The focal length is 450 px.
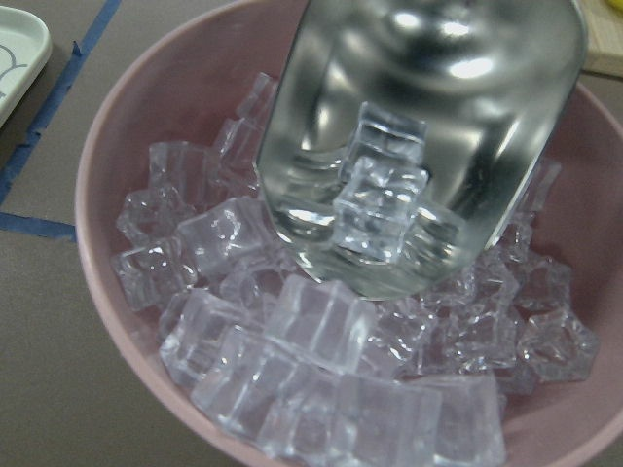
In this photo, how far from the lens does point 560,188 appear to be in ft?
0.66

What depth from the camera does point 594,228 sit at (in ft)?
0.61

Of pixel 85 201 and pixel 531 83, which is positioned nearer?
pixel 85 201

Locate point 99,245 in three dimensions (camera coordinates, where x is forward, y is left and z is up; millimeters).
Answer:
(142, 67, -3)

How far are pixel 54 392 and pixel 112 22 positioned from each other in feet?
0.82

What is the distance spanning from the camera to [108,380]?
0.20 meters

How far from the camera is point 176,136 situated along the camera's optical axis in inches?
7.94

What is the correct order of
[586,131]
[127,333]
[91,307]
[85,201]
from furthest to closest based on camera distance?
1. [91,307]
2. [586,131]
3. [85,201]
4. [127,333]

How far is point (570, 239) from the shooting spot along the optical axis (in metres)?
0.20

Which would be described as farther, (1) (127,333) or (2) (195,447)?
(2) (195,447)

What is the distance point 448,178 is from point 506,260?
0.05 metres

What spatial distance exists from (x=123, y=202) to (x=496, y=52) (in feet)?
0.49

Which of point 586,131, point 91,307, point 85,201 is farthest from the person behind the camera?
point 91,307

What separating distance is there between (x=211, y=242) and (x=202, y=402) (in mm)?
69

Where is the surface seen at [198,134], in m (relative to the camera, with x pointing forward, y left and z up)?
(0.213, 0.053, 0.048)

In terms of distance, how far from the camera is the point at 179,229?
17.0 cm

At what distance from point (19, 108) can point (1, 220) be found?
79mm

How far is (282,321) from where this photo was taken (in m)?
0.15

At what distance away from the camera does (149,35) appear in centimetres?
31.4

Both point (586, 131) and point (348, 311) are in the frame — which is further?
point (586, 131)

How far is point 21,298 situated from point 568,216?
0.26 meters

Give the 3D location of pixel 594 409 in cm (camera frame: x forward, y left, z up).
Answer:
(13.3, -8.4, -5.1)

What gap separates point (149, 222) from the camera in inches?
6.79
